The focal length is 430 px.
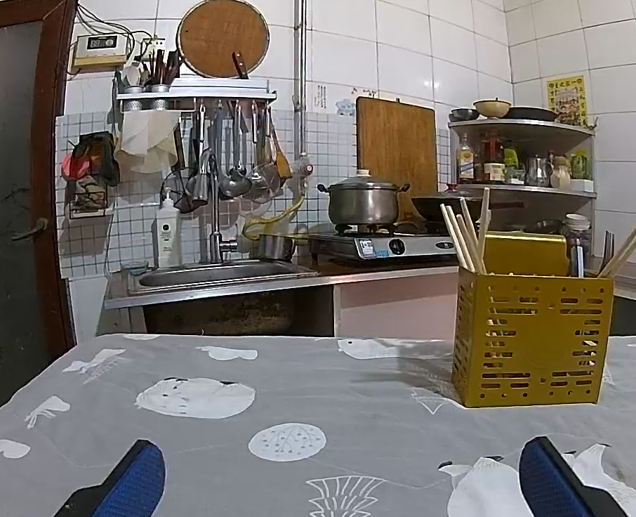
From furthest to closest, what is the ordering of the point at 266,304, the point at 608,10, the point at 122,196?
the point at 608,10
the point at 122,196
the point at 266,304

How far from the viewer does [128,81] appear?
1.368 metres

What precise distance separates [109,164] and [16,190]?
15.99 inches

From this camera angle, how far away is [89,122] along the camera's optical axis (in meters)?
1.387

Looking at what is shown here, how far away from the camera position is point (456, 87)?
82.28 inches

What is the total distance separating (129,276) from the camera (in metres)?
1.310

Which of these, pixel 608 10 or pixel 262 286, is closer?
pixel 262 286

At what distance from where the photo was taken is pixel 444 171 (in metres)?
2.074

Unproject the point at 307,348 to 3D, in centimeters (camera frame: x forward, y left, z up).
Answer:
(55.1, 1.4, -11.5)

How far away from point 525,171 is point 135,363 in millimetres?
1983

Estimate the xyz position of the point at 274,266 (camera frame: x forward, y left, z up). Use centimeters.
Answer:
(140.1, 13.9, -2.5)

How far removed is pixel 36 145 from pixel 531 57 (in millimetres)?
2487

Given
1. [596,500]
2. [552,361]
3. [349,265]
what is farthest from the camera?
[349,265]

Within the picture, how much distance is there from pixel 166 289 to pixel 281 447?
0.796m

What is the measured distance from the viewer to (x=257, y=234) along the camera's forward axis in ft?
5.350

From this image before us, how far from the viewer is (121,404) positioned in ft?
1.231

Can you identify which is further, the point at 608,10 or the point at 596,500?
the point at 608,10

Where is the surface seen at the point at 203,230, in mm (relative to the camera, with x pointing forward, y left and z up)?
(1587, 425, 110)

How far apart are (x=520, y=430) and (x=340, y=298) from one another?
0.925 meters

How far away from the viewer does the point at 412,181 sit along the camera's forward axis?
1967 millimetres

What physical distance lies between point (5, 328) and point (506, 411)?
66.22 inches

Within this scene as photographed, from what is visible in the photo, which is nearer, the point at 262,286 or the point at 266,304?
the point at 262,286

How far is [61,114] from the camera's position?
133.9 centimetres
